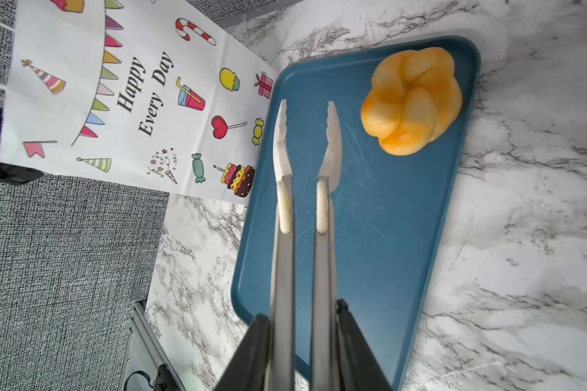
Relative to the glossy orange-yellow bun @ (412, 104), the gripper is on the left.
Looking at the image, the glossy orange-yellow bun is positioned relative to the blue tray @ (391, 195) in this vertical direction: up.
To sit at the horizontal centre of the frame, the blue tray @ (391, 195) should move left.
